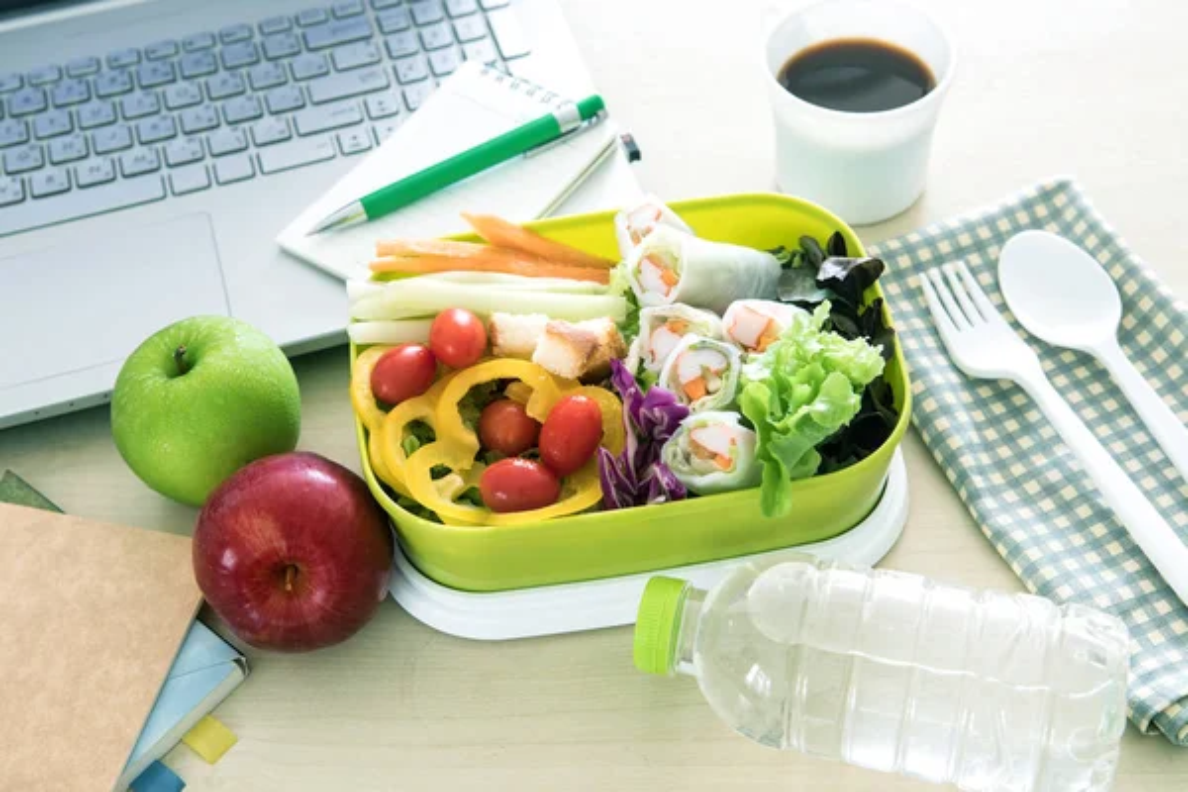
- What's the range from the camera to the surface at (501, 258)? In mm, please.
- 851 millimeters
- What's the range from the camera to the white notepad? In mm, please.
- 942 millimeters
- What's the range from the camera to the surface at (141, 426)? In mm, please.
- 807 millimeters
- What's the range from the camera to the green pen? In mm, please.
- 921 millimeters
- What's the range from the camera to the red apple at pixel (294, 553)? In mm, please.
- 773 millimeters
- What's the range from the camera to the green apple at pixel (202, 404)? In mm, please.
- 800 millimeters
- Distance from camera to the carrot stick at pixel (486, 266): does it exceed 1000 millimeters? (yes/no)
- no
